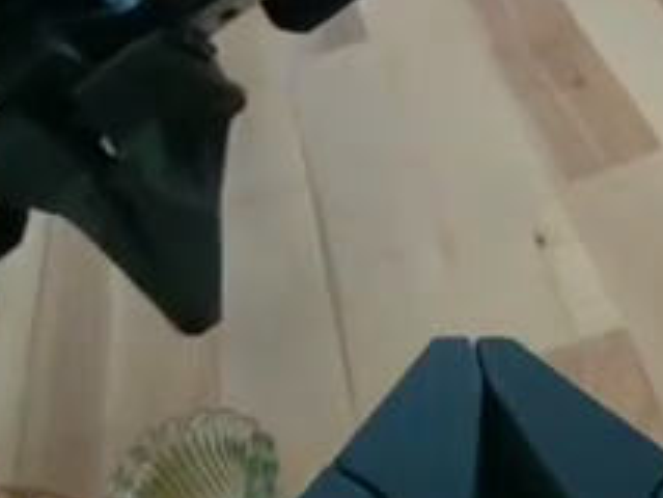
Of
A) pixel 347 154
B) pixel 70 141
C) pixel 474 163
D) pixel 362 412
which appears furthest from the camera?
pixel 347 154

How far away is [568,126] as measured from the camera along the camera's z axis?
411 mm

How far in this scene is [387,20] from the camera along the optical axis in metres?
0.53

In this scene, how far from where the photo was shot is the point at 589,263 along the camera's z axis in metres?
0.35

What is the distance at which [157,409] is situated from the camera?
375 mm

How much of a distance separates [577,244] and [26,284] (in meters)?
0.25

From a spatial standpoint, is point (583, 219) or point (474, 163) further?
point (474, 163)

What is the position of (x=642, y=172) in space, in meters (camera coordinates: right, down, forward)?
(0.119, -0.029, 0.377)

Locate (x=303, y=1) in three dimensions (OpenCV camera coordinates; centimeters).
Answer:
(-0.9, -8.0, 32.5)

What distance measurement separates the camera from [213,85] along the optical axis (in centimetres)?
32.7

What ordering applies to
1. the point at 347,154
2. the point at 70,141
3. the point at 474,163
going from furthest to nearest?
1. the point at 347,154
2. the point at 474,163
3. the point at 70,141

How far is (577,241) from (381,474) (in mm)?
303

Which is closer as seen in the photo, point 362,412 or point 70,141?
point 70,141

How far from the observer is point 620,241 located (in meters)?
0.36

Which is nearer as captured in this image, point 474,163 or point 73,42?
point 73,42

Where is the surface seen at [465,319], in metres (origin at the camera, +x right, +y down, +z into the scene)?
(0.048, 0.025, 0.355)

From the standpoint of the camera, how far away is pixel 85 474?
364 millimetres

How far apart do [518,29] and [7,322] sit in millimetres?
269

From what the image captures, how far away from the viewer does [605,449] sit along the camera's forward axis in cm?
7.7

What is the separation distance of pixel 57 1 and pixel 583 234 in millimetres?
197

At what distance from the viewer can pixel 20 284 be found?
18.16 inches

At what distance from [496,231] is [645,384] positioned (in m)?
0.09

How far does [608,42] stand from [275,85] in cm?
16.8
